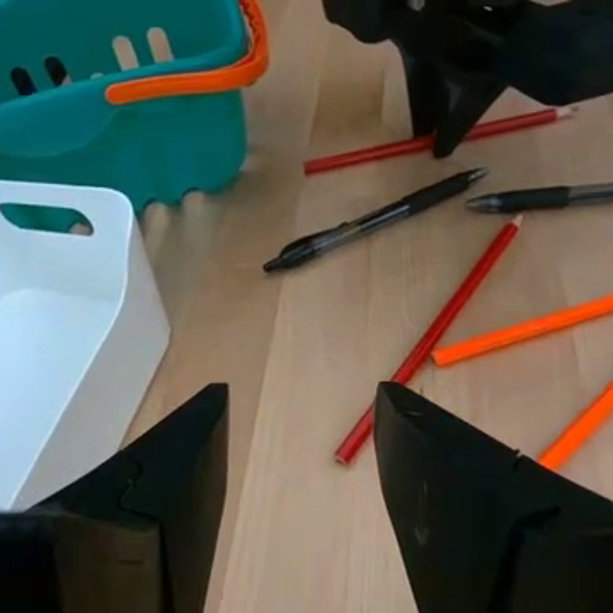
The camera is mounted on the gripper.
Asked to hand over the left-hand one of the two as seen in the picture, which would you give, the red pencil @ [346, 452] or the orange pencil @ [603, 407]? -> the red pencil
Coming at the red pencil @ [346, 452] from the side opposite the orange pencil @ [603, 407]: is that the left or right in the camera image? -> left
